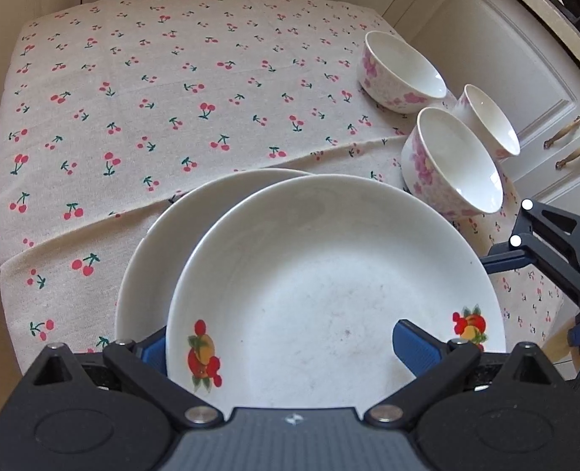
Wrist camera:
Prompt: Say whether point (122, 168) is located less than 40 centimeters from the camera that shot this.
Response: yes

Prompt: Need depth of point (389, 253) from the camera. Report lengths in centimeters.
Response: Estimated at 17.4 centimeters.

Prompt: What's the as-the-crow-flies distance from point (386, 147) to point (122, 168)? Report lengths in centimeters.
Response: Around 23.1 centimeters, point to point.

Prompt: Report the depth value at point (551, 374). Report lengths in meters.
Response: Looks like 0.060 meters.

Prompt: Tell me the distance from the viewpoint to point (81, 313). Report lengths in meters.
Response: I'd say 0.144 meters.

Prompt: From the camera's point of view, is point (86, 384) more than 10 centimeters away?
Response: no

